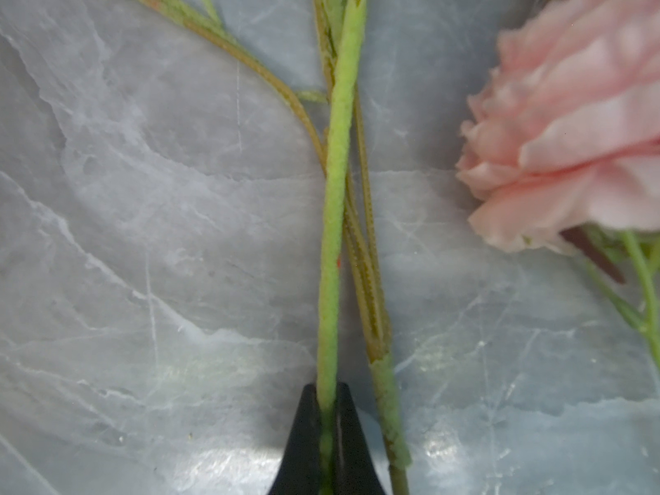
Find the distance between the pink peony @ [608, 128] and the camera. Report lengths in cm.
about 4.8 centimeters
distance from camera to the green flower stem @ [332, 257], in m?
about 0.090 meters
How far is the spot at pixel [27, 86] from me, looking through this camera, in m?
about 0.101 meters
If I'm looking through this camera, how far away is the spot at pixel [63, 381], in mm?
about 102 millimeters
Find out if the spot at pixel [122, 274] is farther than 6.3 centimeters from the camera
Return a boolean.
true
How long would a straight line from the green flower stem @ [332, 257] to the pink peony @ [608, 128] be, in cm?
about 6.7 centimeters
